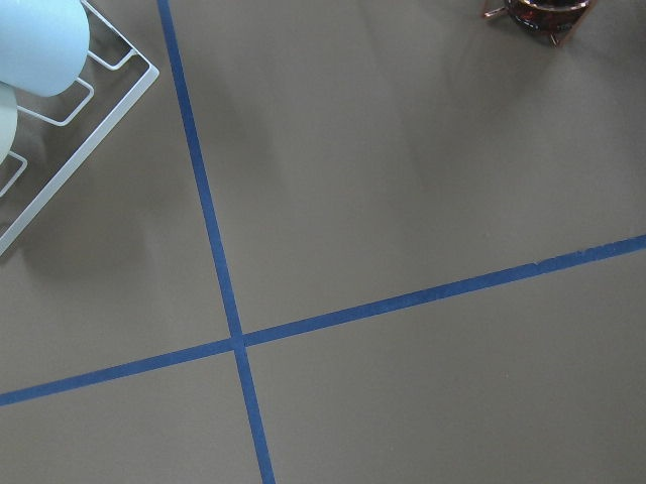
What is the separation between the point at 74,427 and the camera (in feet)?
1.285

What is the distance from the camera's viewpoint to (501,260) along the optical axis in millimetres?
347

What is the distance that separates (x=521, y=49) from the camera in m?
0.356

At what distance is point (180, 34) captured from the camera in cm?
40.3

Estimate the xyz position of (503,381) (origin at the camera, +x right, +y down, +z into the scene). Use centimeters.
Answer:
(13.0, 10.0, 34.1)

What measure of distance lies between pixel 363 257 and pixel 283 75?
164 mm

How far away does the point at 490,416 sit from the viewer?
341 mm

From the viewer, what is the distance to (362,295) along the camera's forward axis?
361 mm

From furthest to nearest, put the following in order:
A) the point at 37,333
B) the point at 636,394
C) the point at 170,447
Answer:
the point at 37,333 → the point at 170,447 → the point at 636,394

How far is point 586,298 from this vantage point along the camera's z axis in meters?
0.336

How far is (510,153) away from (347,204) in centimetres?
12.7

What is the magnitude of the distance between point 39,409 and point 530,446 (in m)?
0.394

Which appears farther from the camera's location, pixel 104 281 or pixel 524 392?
pixel 104 281

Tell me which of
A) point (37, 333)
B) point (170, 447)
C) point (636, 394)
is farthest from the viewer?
point (37, 333)

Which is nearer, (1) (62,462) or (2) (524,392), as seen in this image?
(2) (524,392)

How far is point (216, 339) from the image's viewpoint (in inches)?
14.86

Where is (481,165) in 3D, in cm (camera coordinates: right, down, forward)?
(12.0, -6.0, 35.5)

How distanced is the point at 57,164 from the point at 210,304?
7.39 inches

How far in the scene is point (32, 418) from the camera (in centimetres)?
39.8

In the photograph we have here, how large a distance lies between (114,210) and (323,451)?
26.2cm

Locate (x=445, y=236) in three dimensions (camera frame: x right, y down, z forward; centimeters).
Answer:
(9.2, -0.6, 35.5)

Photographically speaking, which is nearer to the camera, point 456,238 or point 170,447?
point 456,238

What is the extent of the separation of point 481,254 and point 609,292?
91 mm
